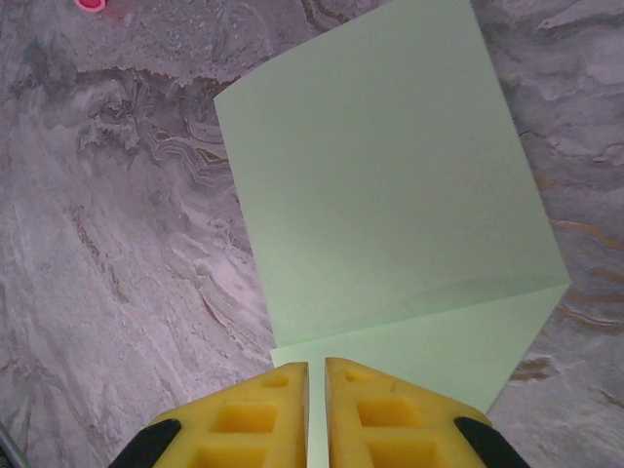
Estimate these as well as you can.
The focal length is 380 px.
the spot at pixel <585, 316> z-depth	10.1 cm
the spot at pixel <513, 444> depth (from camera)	10.8 cm
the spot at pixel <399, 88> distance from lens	13.6 cm
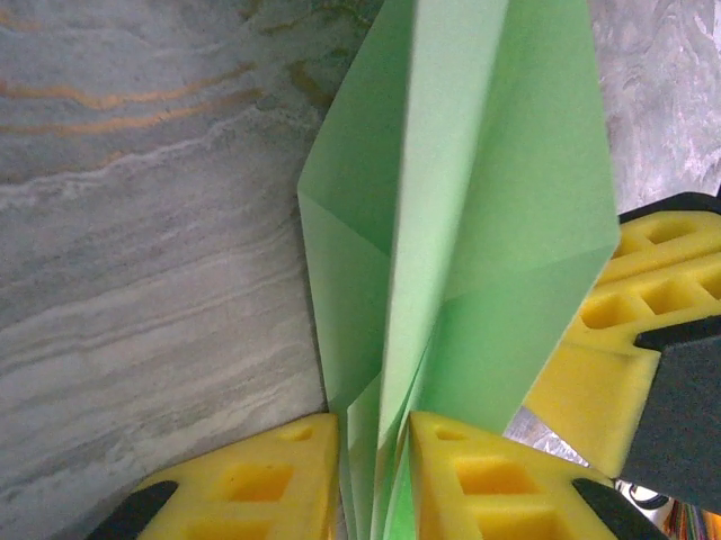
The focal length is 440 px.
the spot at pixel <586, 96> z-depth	6.5 cm
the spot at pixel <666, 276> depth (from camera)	9.7 cm
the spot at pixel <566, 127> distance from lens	6.7 cm
